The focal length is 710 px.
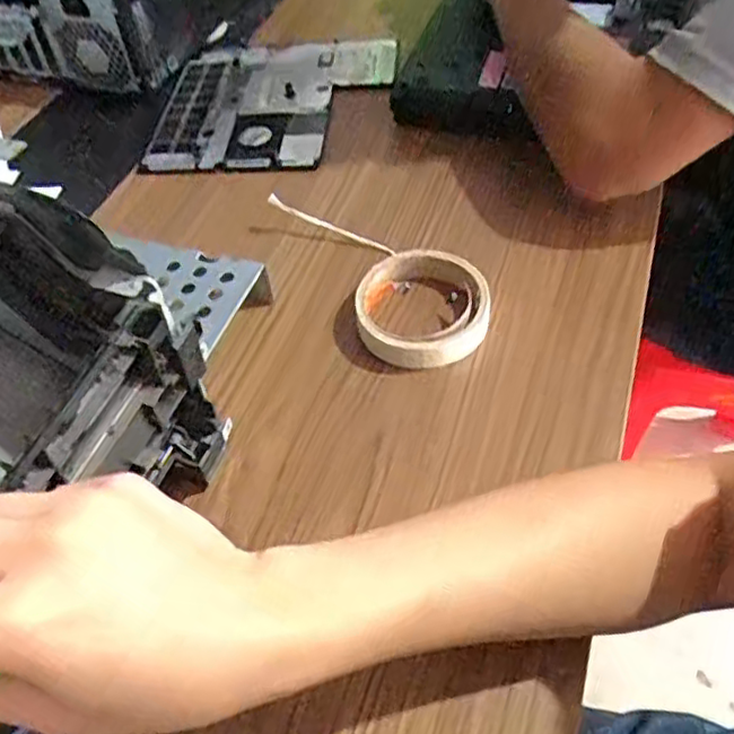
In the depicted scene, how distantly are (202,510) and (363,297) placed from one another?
0.169 m

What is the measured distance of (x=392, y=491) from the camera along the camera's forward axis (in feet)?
1.328

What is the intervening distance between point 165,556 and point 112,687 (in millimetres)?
39

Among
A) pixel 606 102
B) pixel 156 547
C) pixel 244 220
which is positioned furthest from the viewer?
pixel 244 220

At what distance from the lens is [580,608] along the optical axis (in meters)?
0.283

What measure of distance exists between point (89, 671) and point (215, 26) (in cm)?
72.3

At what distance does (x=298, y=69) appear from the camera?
27.30 inches

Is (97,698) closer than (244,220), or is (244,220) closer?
(97,698)

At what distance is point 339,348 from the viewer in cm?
46.2

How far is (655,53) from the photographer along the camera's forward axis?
45.1 cm

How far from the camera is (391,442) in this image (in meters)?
0.421

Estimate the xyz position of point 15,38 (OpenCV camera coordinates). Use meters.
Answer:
(-0.333, -0.311, 0.669)

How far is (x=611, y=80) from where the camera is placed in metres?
0.484

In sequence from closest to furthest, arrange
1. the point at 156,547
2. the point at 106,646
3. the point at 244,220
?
the point at 106,646 < the point at 156,547 < the point at 244,220

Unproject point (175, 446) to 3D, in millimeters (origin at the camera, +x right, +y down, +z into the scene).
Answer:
(-100, 42, 371)

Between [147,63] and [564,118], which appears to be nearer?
[564,118]

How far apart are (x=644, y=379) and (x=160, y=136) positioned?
0.598 m

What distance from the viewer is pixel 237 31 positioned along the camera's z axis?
753 mm

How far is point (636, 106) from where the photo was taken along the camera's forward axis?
1.602 feet

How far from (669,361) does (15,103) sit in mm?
756

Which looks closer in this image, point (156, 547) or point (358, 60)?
point (156, 547)

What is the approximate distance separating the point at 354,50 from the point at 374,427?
1.548 feet

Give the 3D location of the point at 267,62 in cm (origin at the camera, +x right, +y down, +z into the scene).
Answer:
(-9.9, -30.2, 70.1)
